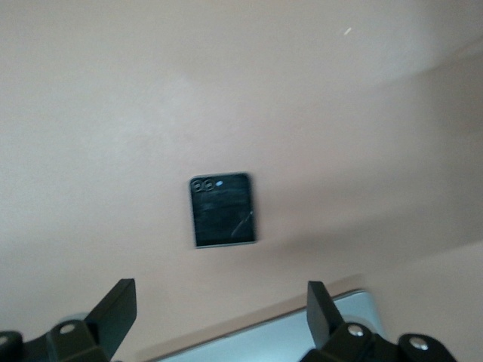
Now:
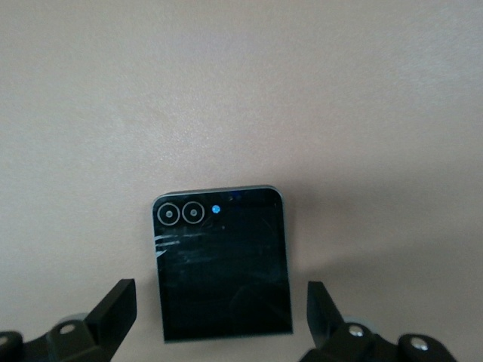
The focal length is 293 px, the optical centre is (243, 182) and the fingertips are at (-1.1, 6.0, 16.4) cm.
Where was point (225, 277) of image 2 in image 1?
[224, 216]
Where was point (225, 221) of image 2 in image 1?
[223, 189]
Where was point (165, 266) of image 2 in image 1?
[195, 211]
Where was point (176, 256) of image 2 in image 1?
[200, 206]
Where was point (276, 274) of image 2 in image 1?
[247, 215]
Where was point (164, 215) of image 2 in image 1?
[194, 186]
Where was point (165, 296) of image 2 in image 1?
[196, 224]
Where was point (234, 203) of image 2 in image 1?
[227, 180]
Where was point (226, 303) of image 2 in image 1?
[224, 229]
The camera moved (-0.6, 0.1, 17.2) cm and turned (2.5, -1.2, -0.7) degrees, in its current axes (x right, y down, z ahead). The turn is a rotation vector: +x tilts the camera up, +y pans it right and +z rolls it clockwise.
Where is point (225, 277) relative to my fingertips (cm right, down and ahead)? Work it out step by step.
Match in image 1: (224, 216)
Lens distortion: small
Corrected for the turn = (224, 216) rotated by (-2.5, 1.2, 0.7) degrees = (230, 229)
Disparity in y = 229 - 277 = -48 px
Pixels from centre = 229 - 182 = 47 px
Depth = (focal length * move down - pixels from centre * move ahead) / disparity = (293 * 0.1 - 47 * 17.2) / (-48) = (29.3 - 808.4) / (-48) = -779.1 / (-48) = 16.2 cm
Right of the camera = (x - centre x) * depth / focal length = (225 - 243) * 16.2 / 293 = -1.0 cm
Down from the camera = (y - centre y) * depth / focal length = (277 - 182) * 16.2 / 293 = 5.3 cm
From the fingertips = (right, down, depth) - fingertips = (-1.0, 5.3, 16.2) - (-1.1, 6.0, 16.4) = (0.1, -0.7, -0.2) cm
Between the fingers? yes
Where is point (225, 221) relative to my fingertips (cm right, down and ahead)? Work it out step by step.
Match in image 1: (223, 189)
Lens distortion: small
Corrected for the turn = (223, 189) rotated by (-2.5, 1.2, 0.7) degrees = (229, 202)
Disparity in y = 202 - 221 = -19 px
Pixels from centre = 202 - 182 = 20 px
Depth = (focal length * move down - pixels from centre * move ahead) / disparity = (293 * 0.1 - 20 * 17.2) / (-19) = (29.3 - 344) / (-19) = -314.7 / (-19) = 16.6 cm
Right of the camera = (x - centre x) * depth / focal length = (225 - 243) * 16.6 / 293 = -1.0 cm
Down from the camera = (y - centre y) * depth / focal length = (221 - 182) * 16.6 / 293 = 2.2 cm
From the fingertips = (right, down, depth) - fingertips = (-1.0, 2.2, 16.6) - (-1.1, 6.0, 16.4) = (0.1, -3.8, 0.2) cm
Between the fingers? no
